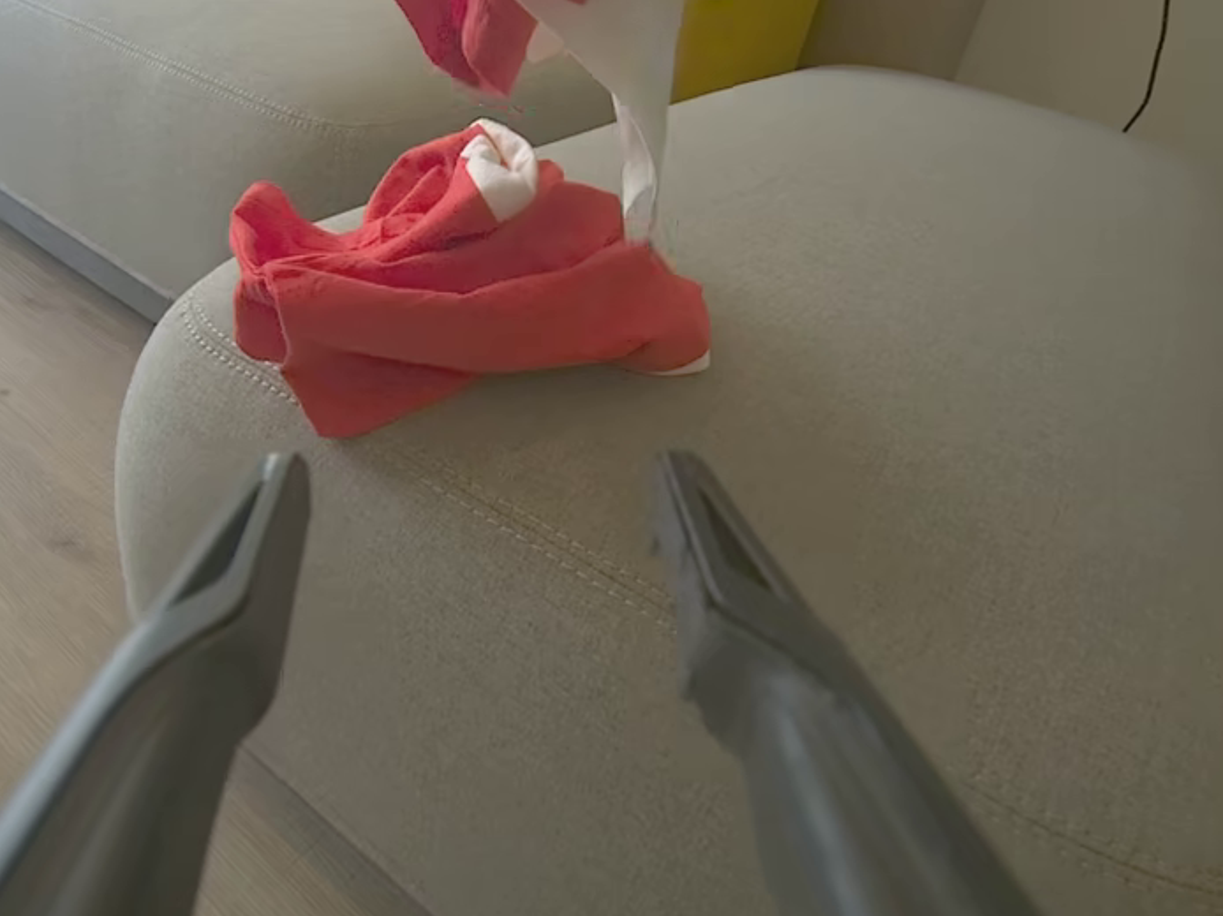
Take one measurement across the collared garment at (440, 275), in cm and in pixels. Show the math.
True size ≈ 16.4 cm
Endpoints: (235, 316), (624, 239)
Size in pixels = √((624 - 235)² + (316 - 239)²) = 397 px
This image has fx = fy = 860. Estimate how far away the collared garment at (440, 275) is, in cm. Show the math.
Depth = focal length · true size / size in pixels = 860 · 16.4 / 397 = 35.5 cm
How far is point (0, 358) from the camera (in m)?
0.931
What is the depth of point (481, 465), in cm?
35.0
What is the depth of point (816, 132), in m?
0.726
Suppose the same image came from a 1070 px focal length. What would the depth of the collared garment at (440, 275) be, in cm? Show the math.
Depth = focal length · true size / size in pixels = 1070 · 16.4 / 397 = 44.2 cm
